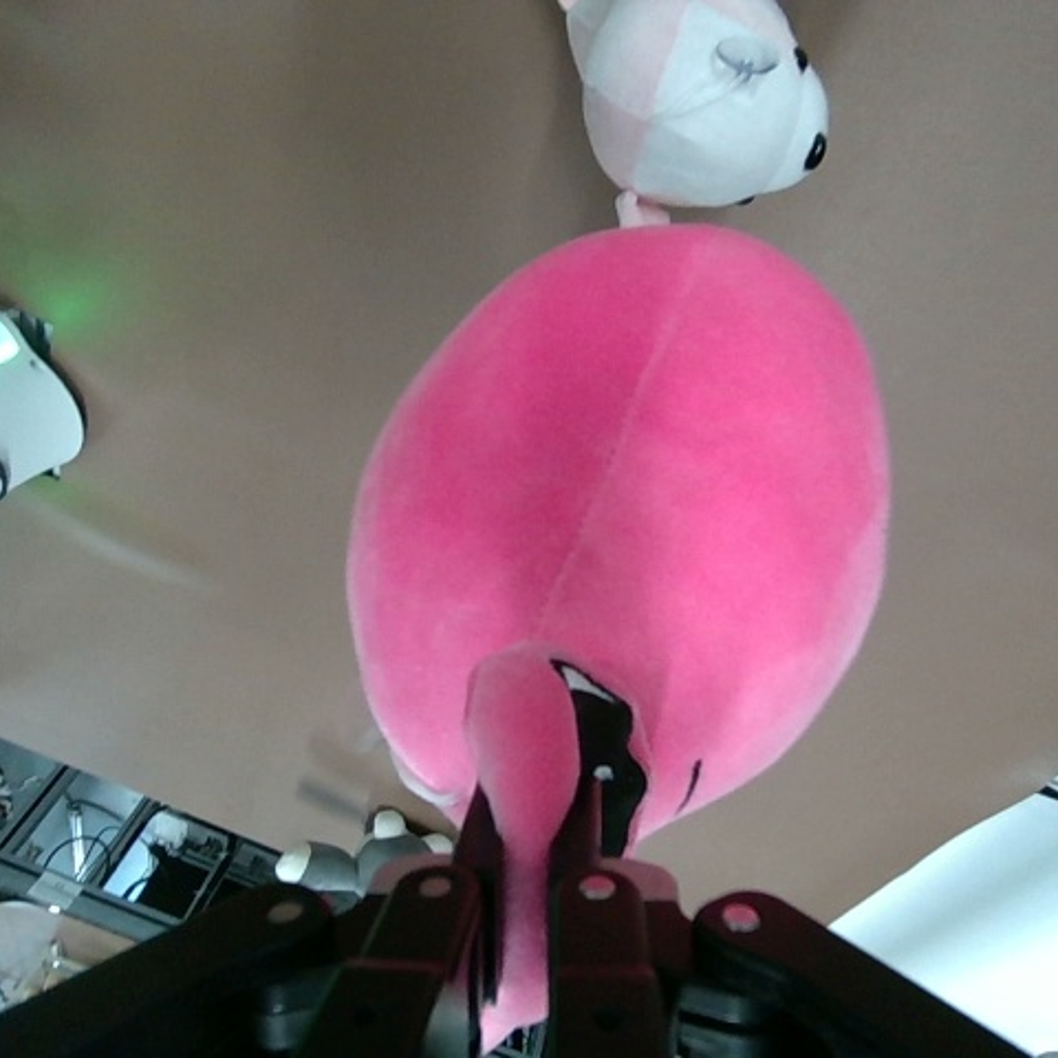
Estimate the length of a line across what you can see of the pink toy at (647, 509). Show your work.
Real size ≈ 16.0 cm
Opposite edges: (403, 777), (836, 304)
Size in pixels = √((836 − 403)² + (777 − 304)²) = 641 px
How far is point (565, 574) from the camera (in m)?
0.18
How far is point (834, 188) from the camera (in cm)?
51.4
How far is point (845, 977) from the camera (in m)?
0.10
